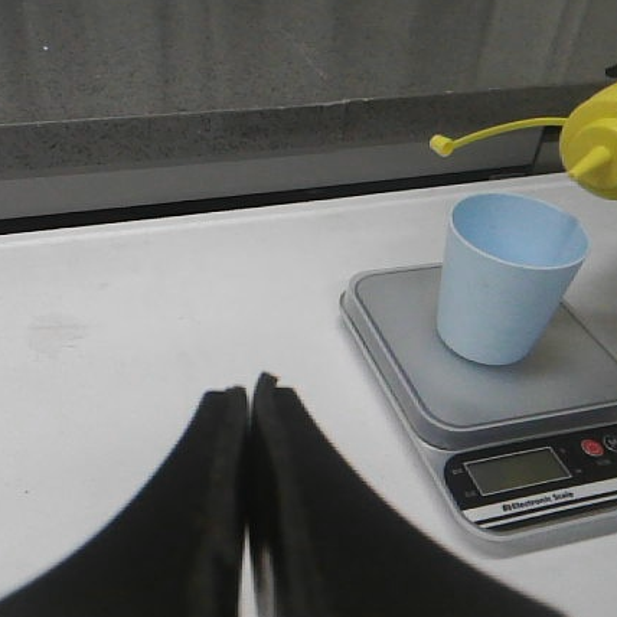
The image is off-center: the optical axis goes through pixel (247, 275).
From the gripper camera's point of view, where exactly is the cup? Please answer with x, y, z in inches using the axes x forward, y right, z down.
(16.8, 6.3, -0.6)
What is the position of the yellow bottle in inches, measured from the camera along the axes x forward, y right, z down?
(15.0, 7.6, -2.5)
